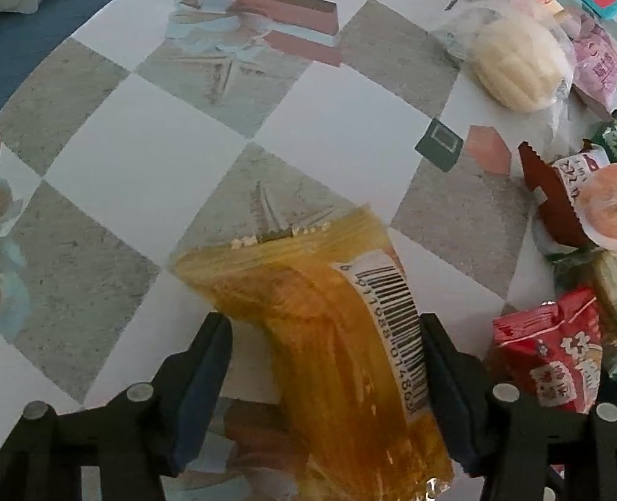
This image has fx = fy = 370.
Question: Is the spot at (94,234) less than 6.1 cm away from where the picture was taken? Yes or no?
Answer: no

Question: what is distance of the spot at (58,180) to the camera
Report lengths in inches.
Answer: about 4.8 in

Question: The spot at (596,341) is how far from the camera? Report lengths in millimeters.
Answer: about 118 mm

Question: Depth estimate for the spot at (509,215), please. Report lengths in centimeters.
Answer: about 16.3 cm

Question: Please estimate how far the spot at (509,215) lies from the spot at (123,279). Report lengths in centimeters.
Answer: about 17.1 cm

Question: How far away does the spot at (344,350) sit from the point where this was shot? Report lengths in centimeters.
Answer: about 9.3 cm

